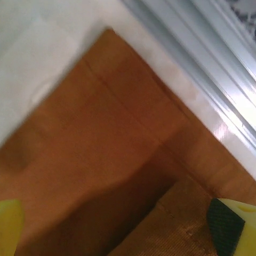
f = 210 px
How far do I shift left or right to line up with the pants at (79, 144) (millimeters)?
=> About 20 mm left.
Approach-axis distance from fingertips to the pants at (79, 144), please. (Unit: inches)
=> Roughly 1.2 in.
